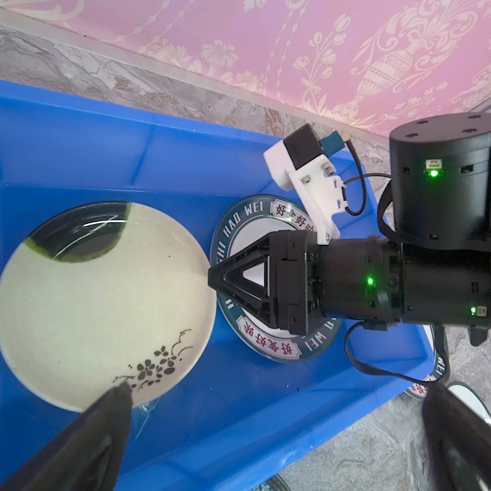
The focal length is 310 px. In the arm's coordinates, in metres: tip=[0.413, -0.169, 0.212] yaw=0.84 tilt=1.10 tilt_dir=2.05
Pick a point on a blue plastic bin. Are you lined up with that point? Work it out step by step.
Blue plastic bin: pixel (42, 147)
Spot straight below the gripper: (128, 410)
Gap right in the picture ~ -0.103 m
Gap up in the picture ~ 0.152 m
Picture right, in the arm's axes = (cos(yaw), sin(yaw)) = (cos(0.84), sin(0.84)) = (0.667, 0.745)
Picture up, in the arm's axes = (-sin(yaw), cos(yaw)) = (-0.745, 0.667)
Move = gap right * picture right + gap up * picture up = -0.103 * (0.667, 0.745) + 0.152 * (-0.745, 0.667) = (-0.182, 0.025) m
Goal = tip + move = (0.413, -0.169) + (-0.182, 0.025) = (0.231, -0.144) m
Distance to move = sqrt((-0.182)**2 + 0.025**2) = 0.184 m
Lined up (within 0.02 m)? 0.184 >= 0.02, so no
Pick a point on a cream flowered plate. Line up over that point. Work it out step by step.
Cream flowered plate: pixel (99, 298)
Spot straight below the gripper: (128, 410)
Gap right in the picture ~ -0.039 m
Gap up in the picture ~ 0.072 m
Picture right, in the arm's axes = (cos(yaw), sin(yaw)) = (cos(0.84), sin(0.84)) = (0.667, 0.745)
Picture up, in the arm's axes = (-sin(yaw), cos(yaw)) = (-0.745, 0.667)
Move = gap right * picture right + gap up * picture up = -0.039 * (0.667, 0.745) + 0.072 * (-0.745, 0.667) = (-0.080, 0.019) m
Goal = tip + move = (0.413, -0.169) + (-0.080, 0.019) = (0.333, -0.150) m
Distance to move = sqrt((-0.080)**2 + 0.019**2) = 0.082 m
Lined up already (within 0.02 m)? 0.082 >= 0.02, so no
